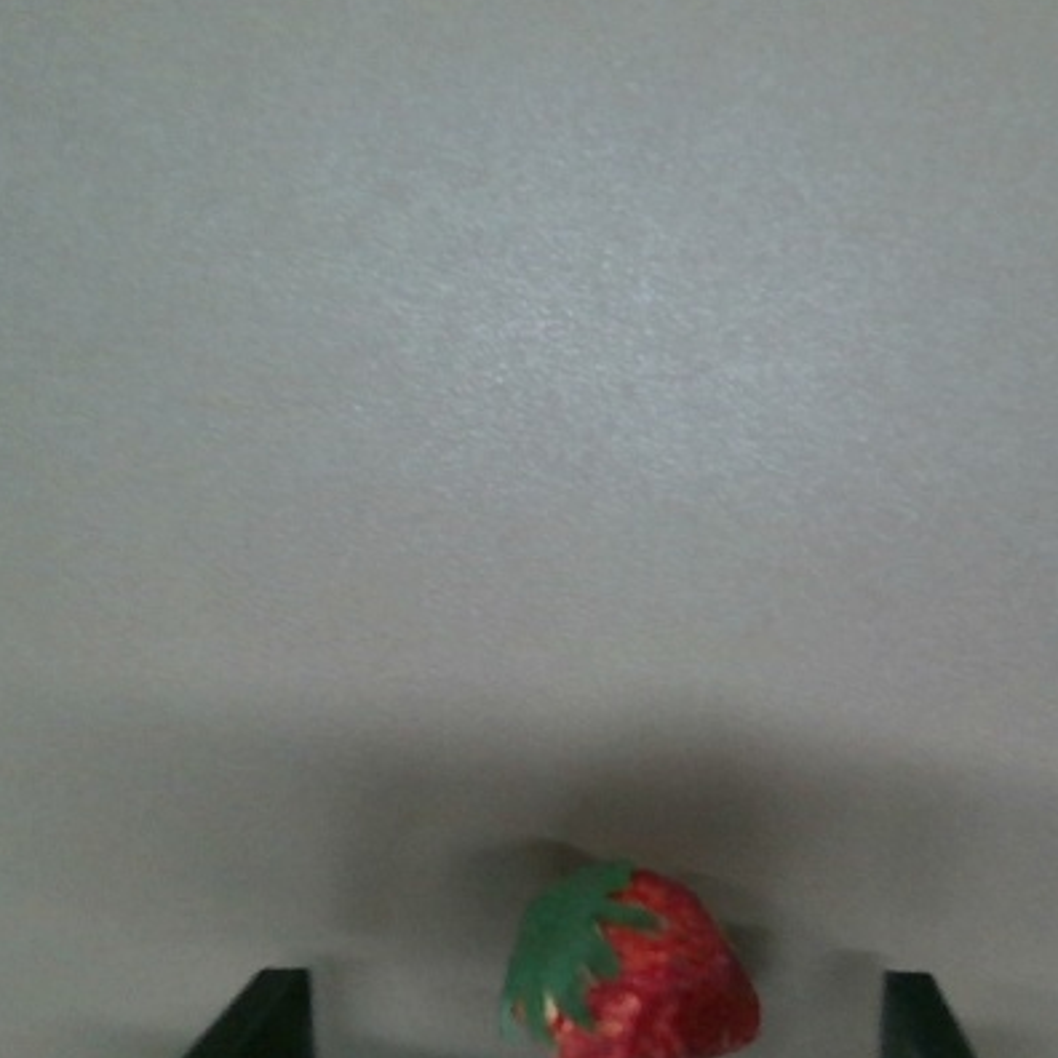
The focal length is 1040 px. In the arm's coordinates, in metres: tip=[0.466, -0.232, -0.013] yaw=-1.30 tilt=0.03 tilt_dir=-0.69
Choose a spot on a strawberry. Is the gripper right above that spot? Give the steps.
Strawberry: at (629, 979)
Spot straight below the gripper: (598, 1001)
Offset right in the picture ~ 0.006 m
Offset up in the picture ~ 0.017 m
Picture right, in the arm's axes = (cos(yaw), sin(yaw)) = (cos(-1.30), sin(-1.30)) = (0.267, -0.964)
Picture up, in the arm's axes = (-sin(yaw), cos(yaw)) = (0.964, 0.267)
Move = offset right * picture right + offset up * picture up = 0.006 * (0.267, -0.964) + 0.017 * (0.964, 0.267) = (0.018, -0.001) m
Goal = tip + move = (0.466, -0.232) + (0.018, -0.001) = (0.484, -0.233) m
Length of the move = sqrt(0.018**2 + (-0.001)**2) = 0.018 m
Lined up (within 0.02 m)? 0.018 < 0.02, so yes
